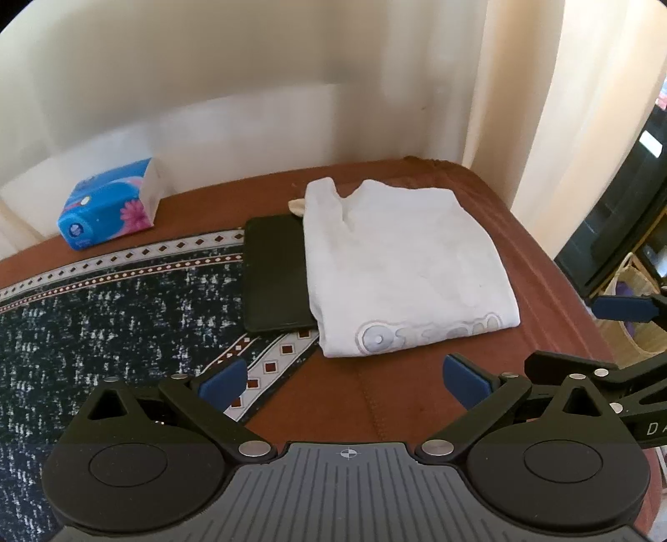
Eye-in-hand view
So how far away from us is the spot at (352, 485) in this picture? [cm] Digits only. 4.8
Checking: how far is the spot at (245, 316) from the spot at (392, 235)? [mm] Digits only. 149
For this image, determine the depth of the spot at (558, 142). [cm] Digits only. 35.3
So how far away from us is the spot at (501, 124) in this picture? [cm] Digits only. 38.8
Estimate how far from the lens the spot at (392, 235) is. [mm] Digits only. 280
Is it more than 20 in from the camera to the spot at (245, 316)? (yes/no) No.
